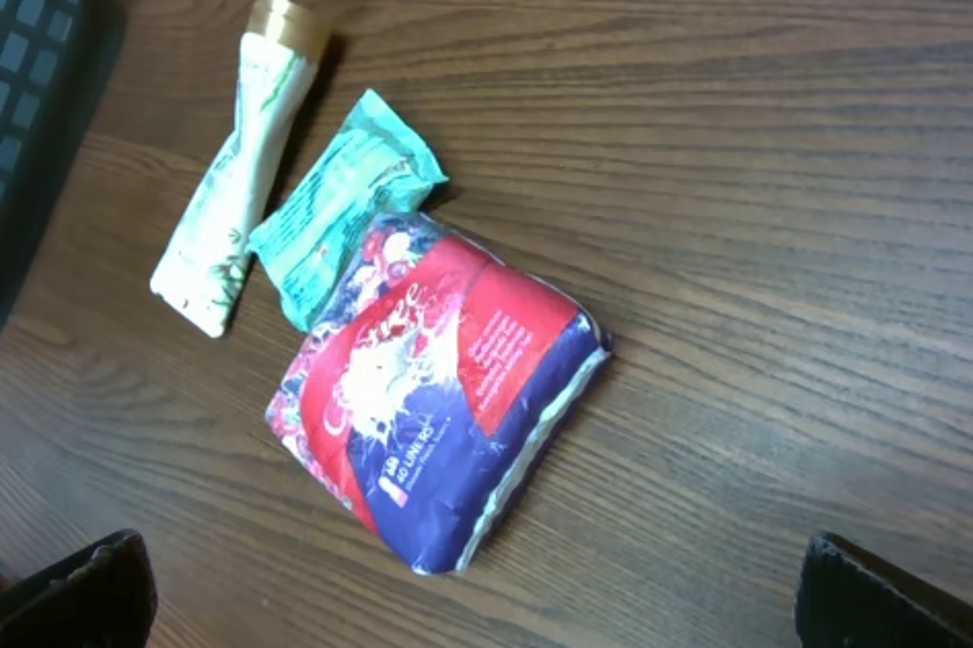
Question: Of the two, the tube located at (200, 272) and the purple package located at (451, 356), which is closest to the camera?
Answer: The purple package is closest.

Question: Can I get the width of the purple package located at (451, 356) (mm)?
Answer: That'd be about 123 mm.

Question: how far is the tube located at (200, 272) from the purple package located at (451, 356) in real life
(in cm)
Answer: Looks like 22.3 cm.

